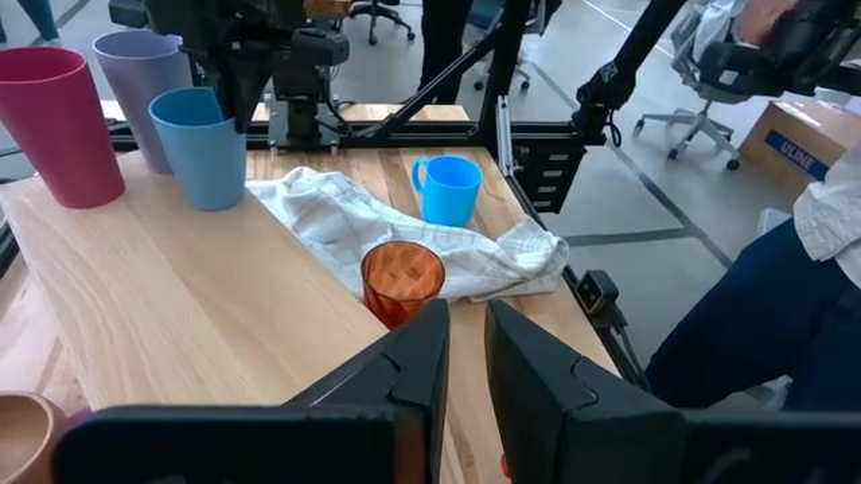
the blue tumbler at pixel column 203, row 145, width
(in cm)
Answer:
6.9 cm
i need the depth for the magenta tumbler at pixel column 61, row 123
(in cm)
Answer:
36.5 cm
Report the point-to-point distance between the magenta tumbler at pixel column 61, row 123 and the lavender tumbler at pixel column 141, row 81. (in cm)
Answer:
7.5 cm
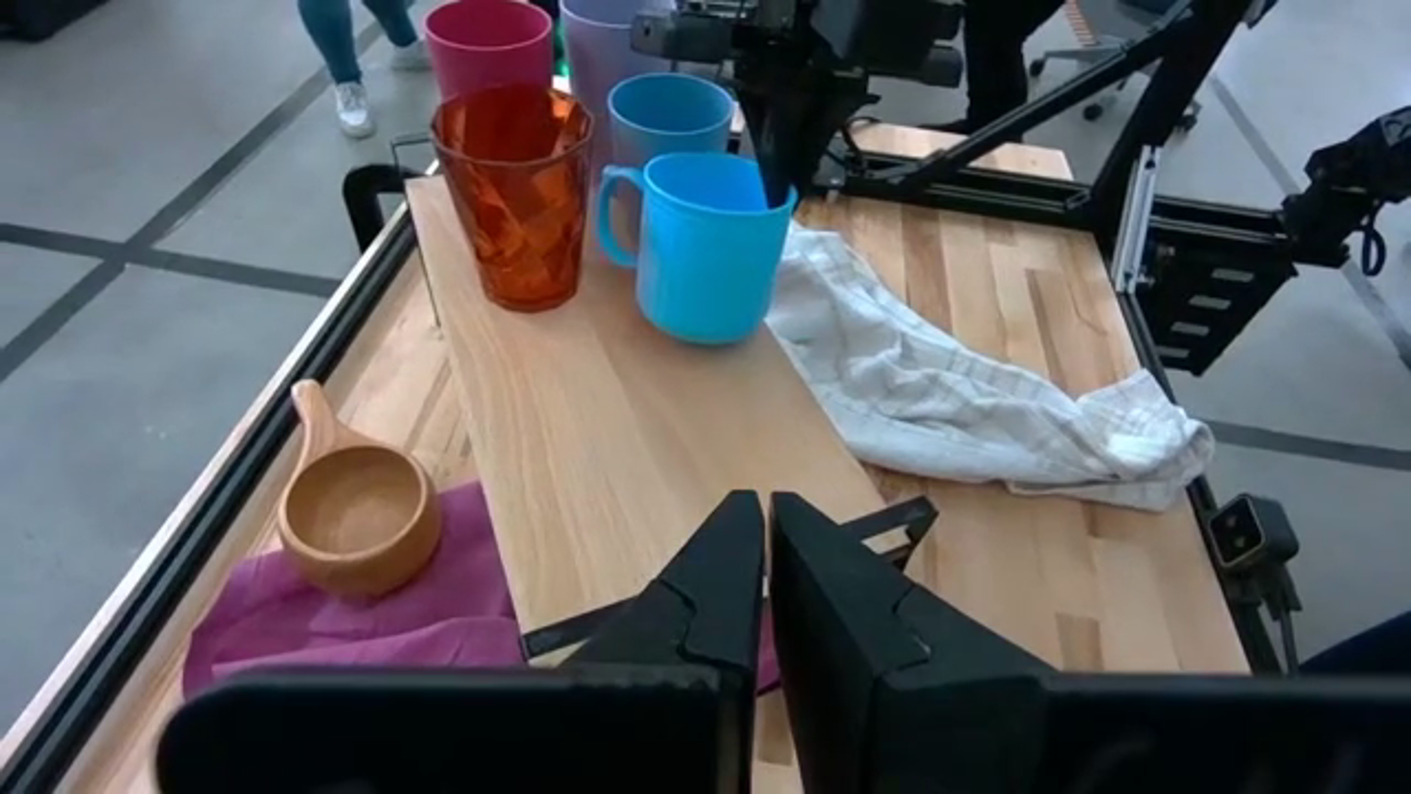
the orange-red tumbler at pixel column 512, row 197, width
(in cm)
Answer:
7.4 cm
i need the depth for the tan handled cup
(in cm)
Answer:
48.5 cm
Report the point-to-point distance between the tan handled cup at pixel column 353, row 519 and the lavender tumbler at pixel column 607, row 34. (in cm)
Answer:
36.1 cm
